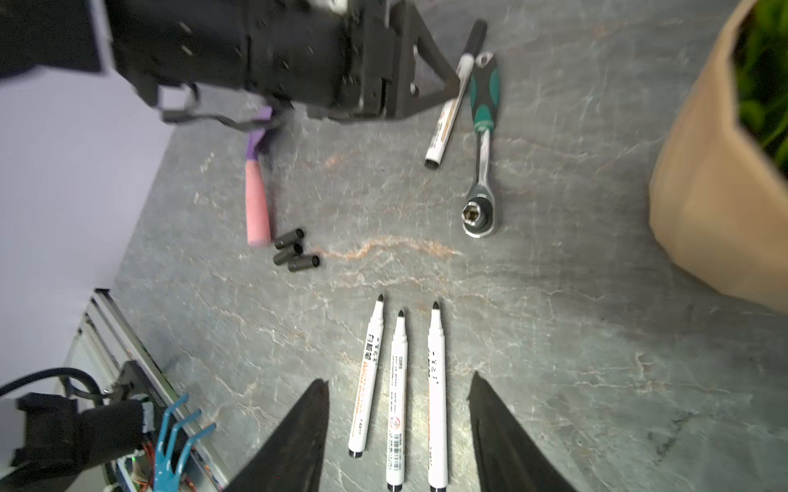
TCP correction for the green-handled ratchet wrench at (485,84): 7.5 centimeters right; 9.3 centimeters up
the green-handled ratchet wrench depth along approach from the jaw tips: 20.6 centimeters
